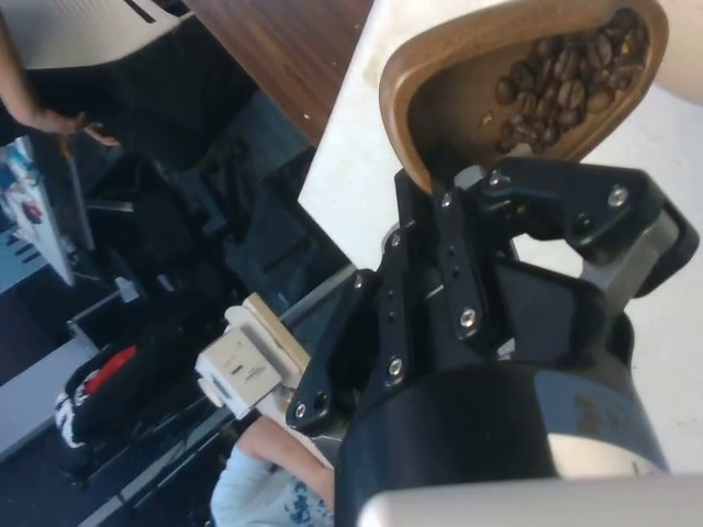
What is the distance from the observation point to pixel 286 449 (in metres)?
1.731

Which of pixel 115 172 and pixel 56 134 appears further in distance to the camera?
pixel 115 172

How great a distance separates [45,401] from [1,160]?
287.2 centimetres

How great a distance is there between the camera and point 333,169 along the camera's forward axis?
712 mm

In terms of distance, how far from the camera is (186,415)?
4347mm

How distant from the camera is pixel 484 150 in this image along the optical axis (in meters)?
0.236

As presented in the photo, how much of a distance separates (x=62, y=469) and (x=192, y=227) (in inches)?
86.26

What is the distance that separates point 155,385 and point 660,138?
93.43 inches

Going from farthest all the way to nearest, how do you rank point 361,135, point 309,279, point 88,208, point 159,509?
point 159,509 > point 88,208 > point 309,279 > point 361,135

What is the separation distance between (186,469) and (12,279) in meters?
1.818

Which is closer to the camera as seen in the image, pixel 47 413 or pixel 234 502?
pixel 234 502

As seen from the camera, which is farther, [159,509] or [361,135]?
[159,509]

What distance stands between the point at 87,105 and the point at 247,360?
2.665 ft

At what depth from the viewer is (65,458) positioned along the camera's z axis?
14.655 feet

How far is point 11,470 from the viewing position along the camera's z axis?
4406mm

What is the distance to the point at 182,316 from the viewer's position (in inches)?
100.06

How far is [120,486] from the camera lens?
4277 mm

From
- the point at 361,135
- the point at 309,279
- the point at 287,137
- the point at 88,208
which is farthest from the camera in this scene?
the point at 88,208

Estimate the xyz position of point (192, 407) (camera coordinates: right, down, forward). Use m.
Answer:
(-1.047, 0.862, 4.347)

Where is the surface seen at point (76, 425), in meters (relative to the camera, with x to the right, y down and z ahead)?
(-0.968, 0.524, 2.346)

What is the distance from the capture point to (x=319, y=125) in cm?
73.7

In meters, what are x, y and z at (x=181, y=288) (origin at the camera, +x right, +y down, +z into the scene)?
(-0.687, 0.052, 2.665)

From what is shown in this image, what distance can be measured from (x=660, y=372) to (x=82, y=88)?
1.483 meters
